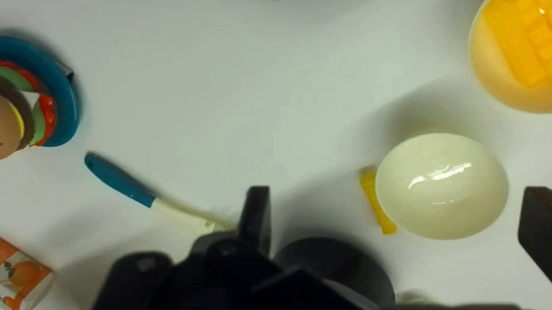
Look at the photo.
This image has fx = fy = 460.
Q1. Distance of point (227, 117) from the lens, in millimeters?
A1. Approx. 353 millimeters.

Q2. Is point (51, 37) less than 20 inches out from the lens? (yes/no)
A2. Yes.

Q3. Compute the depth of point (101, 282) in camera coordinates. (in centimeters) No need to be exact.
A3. Approx. 51 centimeters.

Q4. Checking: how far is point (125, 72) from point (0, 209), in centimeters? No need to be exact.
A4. Approx. 24 centimeters.

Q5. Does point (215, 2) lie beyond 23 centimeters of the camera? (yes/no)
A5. Yes.

